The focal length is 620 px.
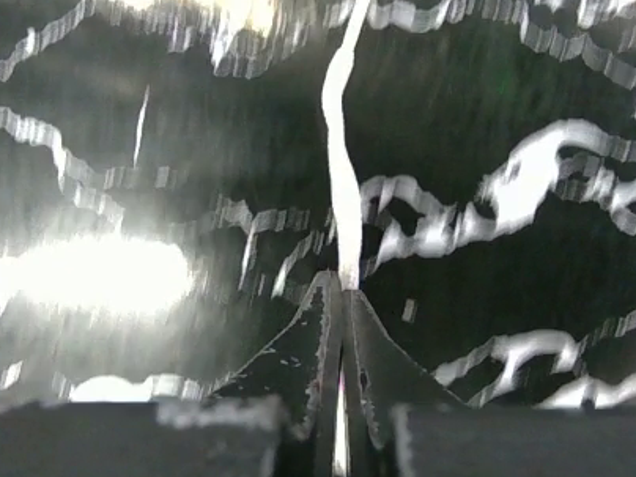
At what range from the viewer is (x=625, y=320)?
16.2 centimetres

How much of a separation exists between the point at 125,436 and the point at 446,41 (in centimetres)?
13.3

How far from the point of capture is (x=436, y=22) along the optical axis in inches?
5.74

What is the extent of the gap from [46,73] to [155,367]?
73mm

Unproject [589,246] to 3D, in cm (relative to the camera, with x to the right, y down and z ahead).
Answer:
(7.1, 0.2, 15.8)

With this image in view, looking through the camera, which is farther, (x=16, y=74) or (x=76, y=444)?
(x=16, y=74)

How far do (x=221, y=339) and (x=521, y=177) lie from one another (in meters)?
0.09

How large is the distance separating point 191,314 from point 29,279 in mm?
38

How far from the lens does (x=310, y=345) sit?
105 millimetres

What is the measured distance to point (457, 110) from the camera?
149 mm

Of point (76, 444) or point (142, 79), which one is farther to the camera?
point (142, 79)

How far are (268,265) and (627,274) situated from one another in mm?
95

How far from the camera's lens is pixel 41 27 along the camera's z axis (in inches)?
5.45

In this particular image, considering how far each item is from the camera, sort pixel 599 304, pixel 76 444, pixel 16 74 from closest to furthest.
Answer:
1. pixel 76 444
2. pixel 16 74
3. pixel 599 304

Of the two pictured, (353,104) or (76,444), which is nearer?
(76,444)

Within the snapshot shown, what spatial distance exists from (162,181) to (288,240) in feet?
0.11

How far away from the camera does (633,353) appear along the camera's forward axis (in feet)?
0.54

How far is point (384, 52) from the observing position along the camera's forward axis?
5.74 inches

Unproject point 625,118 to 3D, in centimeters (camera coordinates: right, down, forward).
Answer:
(7.9, -3.1, 15.4)

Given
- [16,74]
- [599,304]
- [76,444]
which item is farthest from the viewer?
[599,304]

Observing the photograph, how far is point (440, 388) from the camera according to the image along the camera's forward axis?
86mm

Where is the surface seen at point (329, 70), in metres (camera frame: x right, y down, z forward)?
(0.003, -0.040, 0.145)

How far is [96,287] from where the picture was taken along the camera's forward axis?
0.15 m
